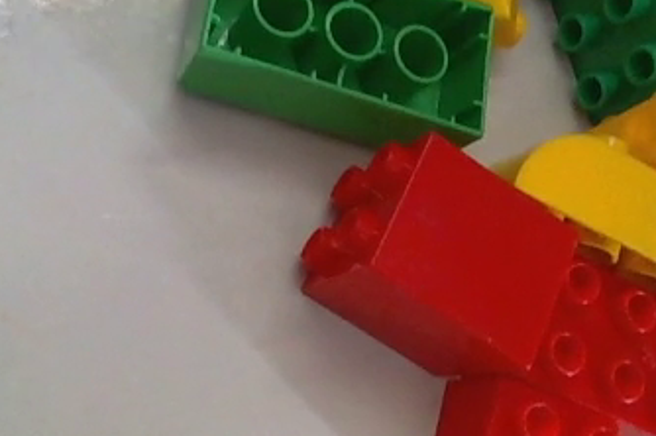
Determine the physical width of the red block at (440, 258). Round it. Around 5 cm across.
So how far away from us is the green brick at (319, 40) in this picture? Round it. About 16 cm from the camera.
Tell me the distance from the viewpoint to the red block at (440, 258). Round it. The depth is 14 cm.
